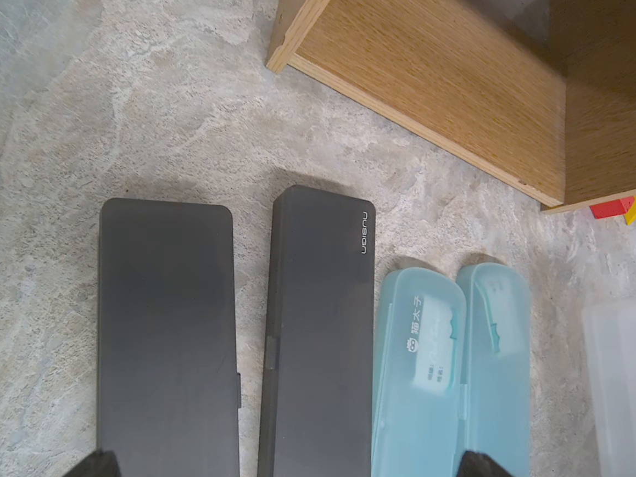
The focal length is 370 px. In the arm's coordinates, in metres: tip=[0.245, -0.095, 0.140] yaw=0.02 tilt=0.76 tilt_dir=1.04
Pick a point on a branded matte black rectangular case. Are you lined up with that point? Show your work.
Branded matte black rectangular case: at (313, 454)
Spot straight below the gripper: (199, 391)
Error right in the image: about 0.069 m
Error up in the image: about -0.039 m
Image right, in the arm's axes = (cos(yaw), sin(yaw)) = (cos(0.02), sin(0.02)) = (1.000, 0.020)
Image up, in the arm's axes = (-sin(yaw), cos(yaw)) = (-0.020, 1.000)
Move = error right * image right + error up * image up = 0.069 * (1.000, 0.020) + (-0.039) * (-0.020, 1.000) = (0.070, -0.038) m
New position = tip + move = (0.245, -0.095) + (0.070, -0.038) = (0.315, -0.133) m
Length of the move = sqrt(0.070^2 + (-0.038)^2) = 0.080 m
Lined up (within 0.02 m)? 0.080 >= 0.02, so no
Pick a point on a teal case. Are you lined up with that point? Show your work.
Teal case: at (423, 301)
Spot straight below the gripper: (199, 391)
Error right in the image: about 0.164 m
Error up in the image: about 0.045 m
Image right, in the arm's axes = (cos(yaw), sin(yaw)) = (cos(0.02), sin(0.02)) = (1.000, 0.020)
Image up, in the arm's axes = (-sin(yaw), cos(yaw)) = (-0.020, 1.000)
Move = error right * image right + error up * image up = 0.164 * (1.000, 0.020) + 0.045 * (-0.020, 1.000) = (0.163, 0.048) m
New position = tip + move = (0.245, -0.095) + (0.163, 0.048) = (0.408, -0.047) m
Length of the move = sqrt(0.163^2 + 0.048^2) = 0.170 m
Lined up (within 0.02 m)? 0.170 >= 0.02, so no
